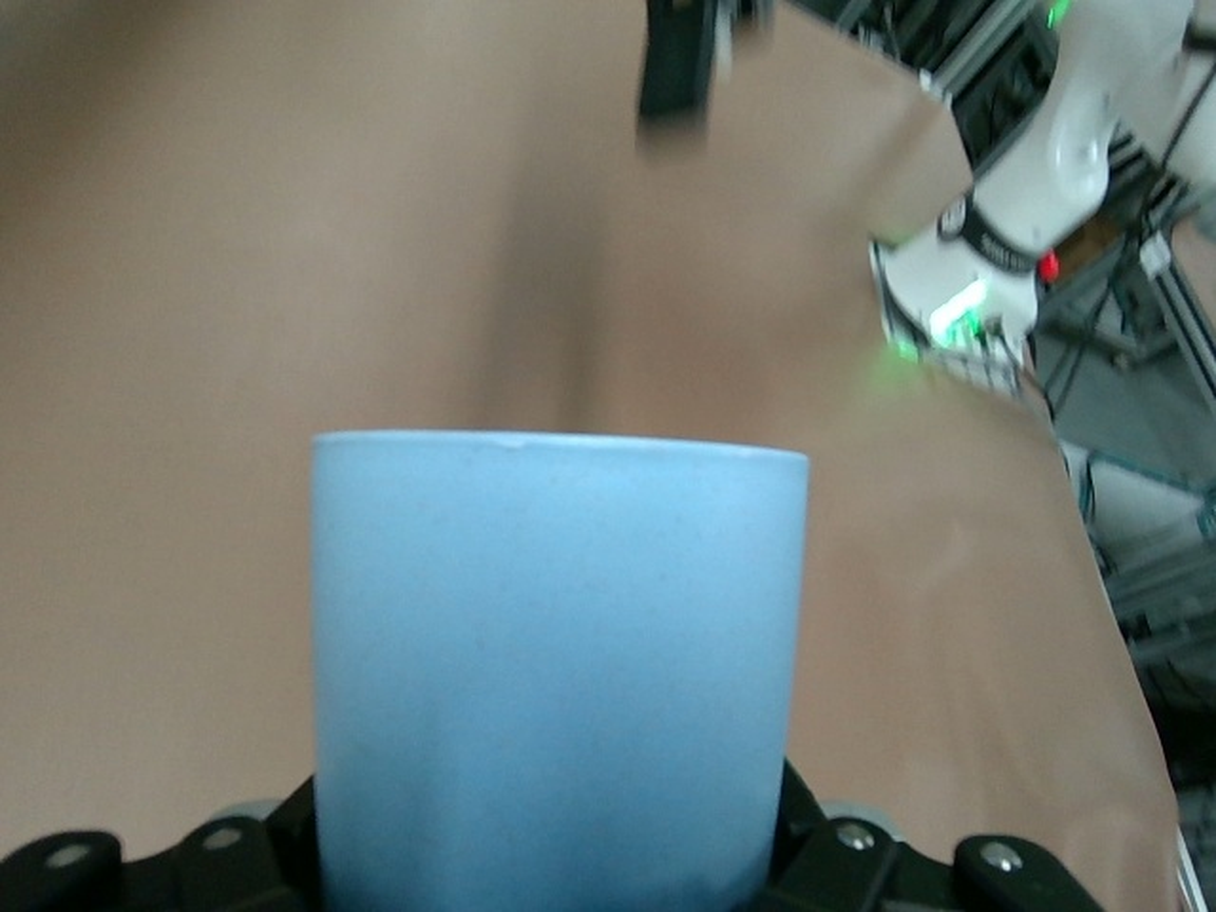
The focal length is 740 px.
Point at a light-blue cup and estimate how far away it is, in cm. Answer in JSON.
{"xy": [555, 616], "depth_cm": 8.5}
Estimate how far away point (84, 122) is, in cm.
58.2
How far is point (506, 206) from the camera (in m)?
0.737
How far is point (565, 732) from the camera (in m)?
0.087
